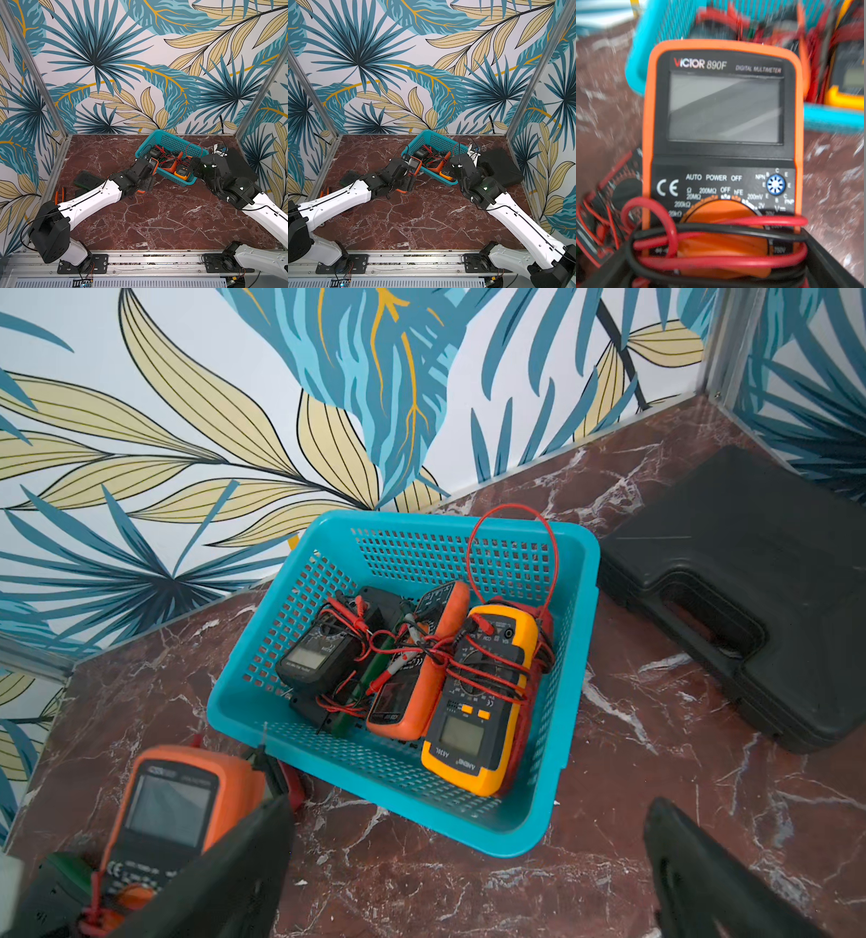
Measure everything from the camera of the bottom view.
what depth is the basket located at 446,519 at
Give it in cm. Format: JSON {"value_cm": 39.7}
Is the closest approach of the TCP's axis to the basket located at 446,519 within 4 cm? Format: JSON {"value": true}
